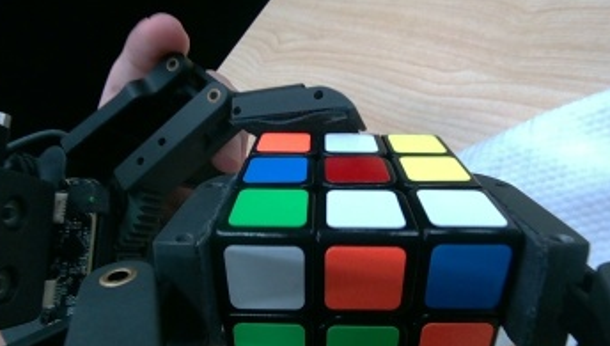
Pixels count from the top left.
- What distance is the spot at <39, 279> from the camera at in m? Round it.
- The spot at <39, 279> has a depth from the camera of 0.11 m.
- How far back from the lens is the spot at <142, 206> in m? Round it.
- The distance from the camera to the spot at <142, 206> is 0.13 m.
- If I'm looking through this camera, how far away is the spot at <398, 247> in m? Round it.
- The spot at <398, 247> sits 0.07 m from the camera.
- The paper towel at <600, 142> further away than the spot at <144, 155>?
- yep
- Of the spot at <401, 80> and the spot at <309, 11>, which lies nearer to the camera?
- From the camera's viewpoint, the closer of the spot at <401, 80> and the spot at <309, 11> is the spot at <401, 80>.
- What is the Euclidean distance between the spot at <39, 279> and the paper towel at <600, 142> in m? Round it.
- The distance of the spot at <39, 279> from the paper towel at <600, 142> is about 0.22 m.
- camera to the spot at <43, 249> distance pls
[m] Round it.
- Relative to the camera, the spot at <43, 249> sits at a depth of 0.11 m.
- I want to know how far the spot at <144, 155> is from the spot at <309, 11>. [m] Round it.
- Measured in 3D, the distance from the spot at <144, 155> to the spot at <309, 11> is 0.32 m.
